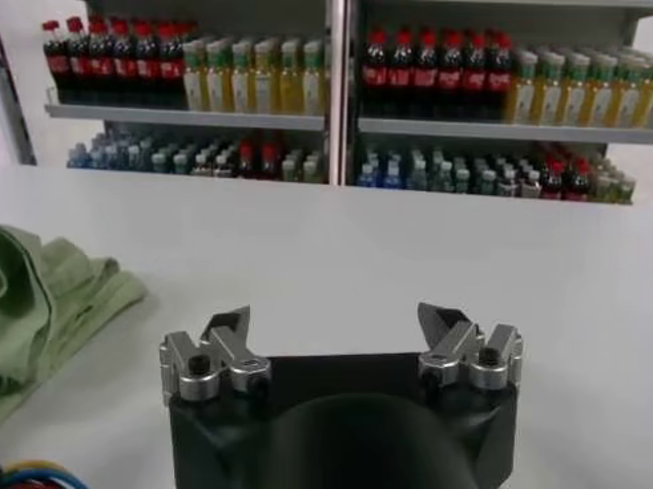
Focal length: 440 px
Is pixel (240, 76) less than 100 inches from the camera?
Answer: yes
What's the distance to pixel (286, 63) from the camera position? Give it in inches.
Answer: about 51.5 inches
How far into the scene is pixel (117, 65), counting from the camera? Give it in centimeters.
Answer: about 135.4 centimeters
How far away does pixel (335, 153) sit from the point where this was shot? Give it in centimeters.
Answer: about 127.0 centimeters
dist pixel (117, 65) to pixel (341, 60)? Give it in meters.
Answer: about 0.698 meters
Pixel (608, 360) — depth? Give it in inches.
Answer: about 11.5 inches
